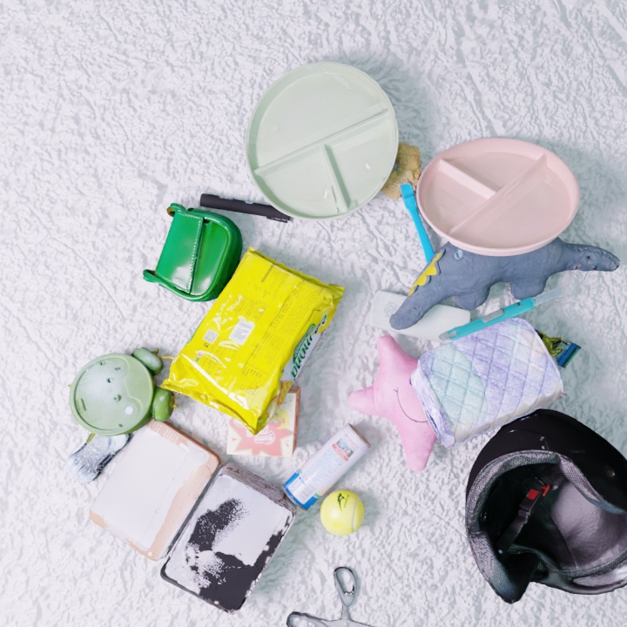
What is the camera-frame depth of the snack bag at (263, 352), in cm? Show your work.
Edges: (293, 269), (208, 406)
True span parallel to the image plane ≈ 22.4 cm
Span in the image = √((293 - 208)² + (406 - 269)²) = 161 px
Focal length ≈ 800 px
Distance from the camera = focal length × true span / span in the image = 800 × 22.4 / 161 = 111.3 cm
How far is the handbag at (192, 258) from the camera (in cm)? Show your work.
Edges: (212, 211), (179, 296)
True span parallel to the image plane ≈ 13.0 cm
Span in the image = √((212 - 179)² + (296 - 211)²) = 91 px
Distance from the camera = focal length × true span / span in the image = 800 × 13.0 / 91 = 114.3 cm
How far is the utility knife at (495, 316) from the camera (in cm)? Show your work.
Edges: (440, 339), (559, 291)
True span parallel to the image plane ≈ 18.8 cm
Span in the image = √((559 - 440)² + (339 - 291)²) = 128 px
Distance from the camera = focal length × true span / span in the image = 800 × 18.8 / 128 = 117.5 cm
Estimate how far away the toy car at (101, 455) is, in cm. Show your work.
Edges: (125, 434), (82, 483)
True span parallel to the image plane ≈ 9.5 cm
Span in the image = √((125 - 82)² + (483 - 434)²) = 65 px
Distance from the camera = focal length × true span / span in the image = 800 × 9.5 / 65 = 116.9 cm
